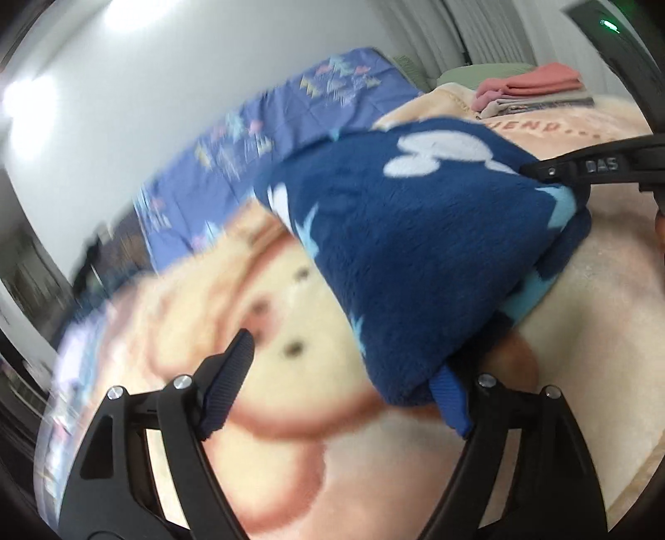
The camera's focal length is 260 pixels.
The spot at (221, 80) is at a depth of 98 centimetres.
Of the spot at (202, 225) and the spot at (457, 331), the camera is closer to the spot at (457, 331).
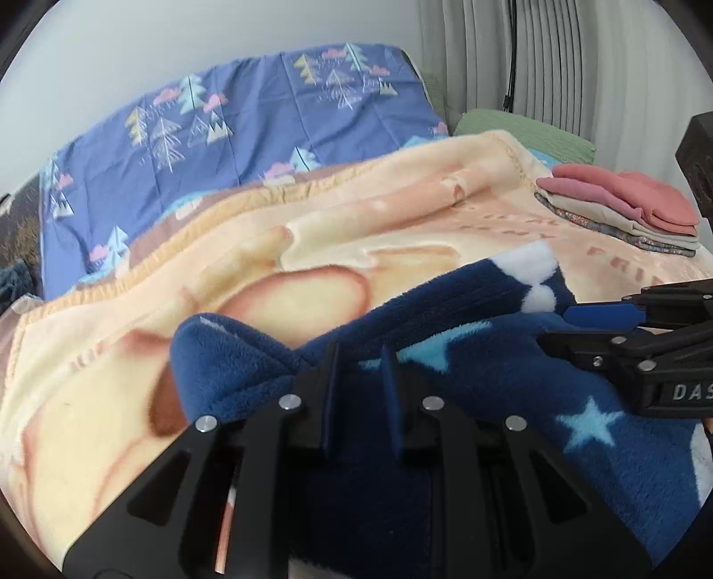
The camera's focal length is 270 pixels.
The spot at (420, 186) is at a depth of 41 centimetres.
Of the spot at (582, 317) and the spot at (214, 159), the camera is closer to the spot at (582, 317).
